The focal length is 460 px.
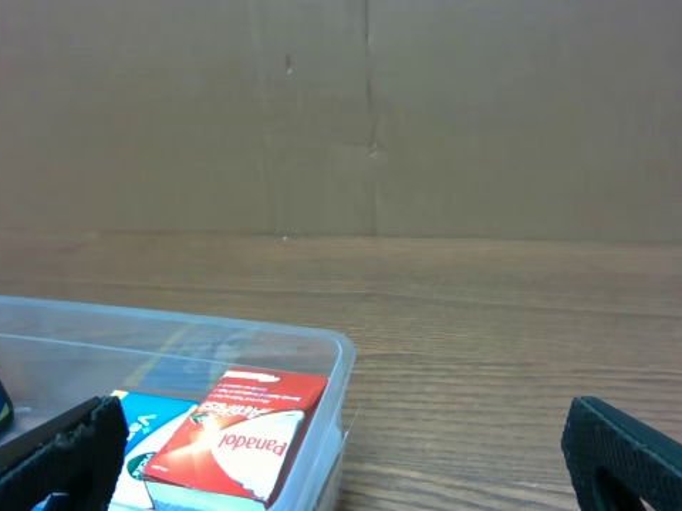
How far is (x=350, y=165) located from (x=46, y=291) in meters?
0.412

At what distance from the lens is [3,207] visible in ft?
2.490

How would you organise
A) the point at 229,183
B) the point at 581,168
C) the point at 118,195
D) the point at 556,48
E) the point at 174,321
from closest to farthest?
the point at 174,321
the point at 556,48
the point at 581,168
the point at 229,183
the point at 118,195

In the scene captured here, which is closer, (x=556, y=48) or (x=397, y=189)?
(x=556, y=48)

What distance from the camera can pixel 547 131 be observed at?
1.784ft

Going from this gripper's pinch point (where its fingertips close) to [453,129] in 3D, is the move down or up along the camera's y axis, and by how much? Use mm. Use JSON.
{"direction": "up", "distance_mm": 189}

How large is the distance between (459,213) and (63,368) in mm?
473

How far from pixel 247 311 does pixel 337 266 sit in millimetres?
134

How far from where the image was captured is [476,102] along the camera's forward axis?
1.792 ft

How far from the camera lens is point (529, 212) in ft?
1.933

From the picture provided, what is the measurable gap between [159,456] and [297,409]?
7.3cm

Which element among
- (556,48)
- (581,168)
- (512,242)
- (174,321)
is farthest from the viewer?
(512,242)

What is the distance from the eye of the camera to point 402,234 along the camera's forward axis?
63.9 centimetres

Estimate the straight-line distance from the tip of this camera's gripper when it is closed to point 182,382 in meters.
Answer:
0.258

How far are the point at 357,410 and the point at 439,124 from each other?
1.210 feet

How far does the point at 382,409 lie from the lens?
351 mm

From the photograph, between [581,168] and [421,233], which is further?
[421,233]

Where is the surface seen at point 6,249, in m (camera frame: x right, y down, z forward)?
(-0.514, -0.010, 0.699)

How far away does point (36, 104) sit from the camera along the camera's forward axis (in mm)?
662

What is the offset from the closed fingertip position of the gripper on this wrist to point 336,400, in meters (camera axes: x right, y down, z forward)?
(-0.002, 0.042, 0.149)

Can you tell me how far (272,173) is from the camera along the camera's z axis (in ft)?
2.092

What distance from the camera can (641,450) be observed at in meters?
0.070

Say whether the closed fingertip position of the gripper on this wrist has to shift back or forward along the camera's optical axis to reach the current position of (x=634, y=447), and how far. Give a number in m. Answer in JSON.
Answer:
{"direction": "back", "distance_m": 0.023}

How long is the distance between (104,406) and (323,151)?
1.793 ft

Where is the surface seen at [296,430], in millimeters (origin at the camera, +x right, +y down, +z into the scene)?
(-23, 90, 237)

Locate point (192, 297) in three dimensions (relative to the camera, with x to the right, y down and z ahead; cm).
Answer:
(-17.0, 4.8, 52.7)

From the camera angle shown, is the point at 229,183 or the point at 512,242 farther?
the point at 229,183
